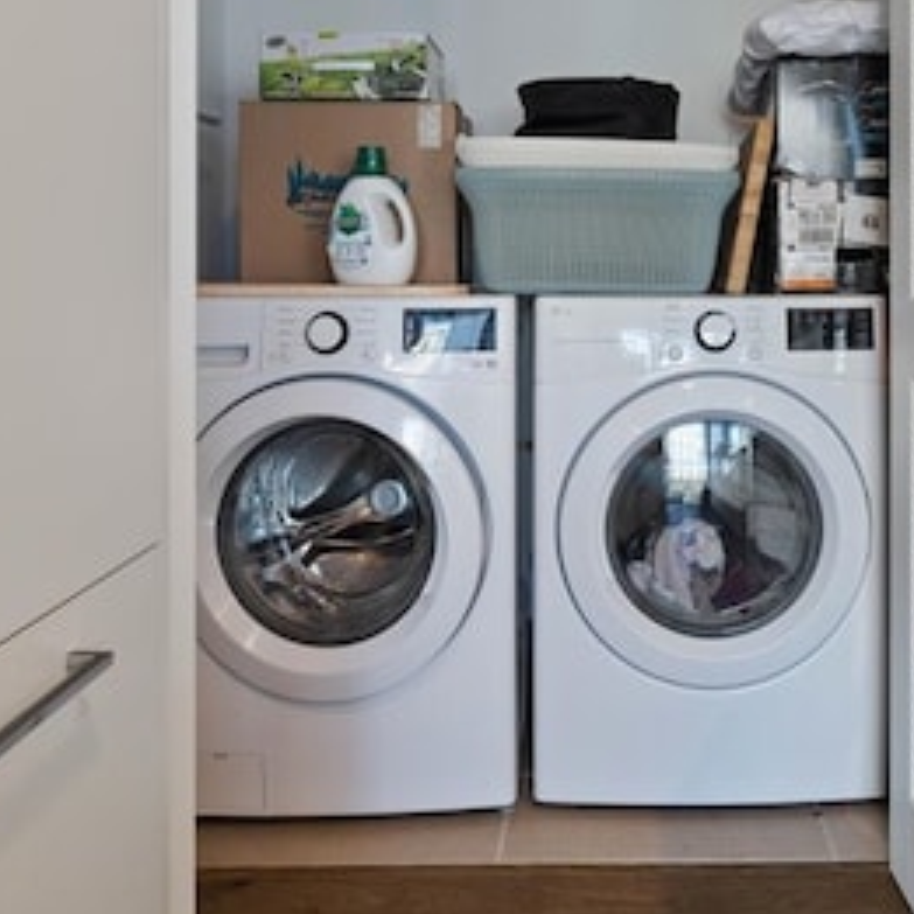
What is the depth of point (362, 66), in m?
2.234
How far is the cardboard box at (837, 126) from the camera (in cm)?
209.0
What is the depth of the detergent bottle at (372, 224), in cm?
205.5
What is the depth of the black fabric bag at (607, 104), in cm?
224.2
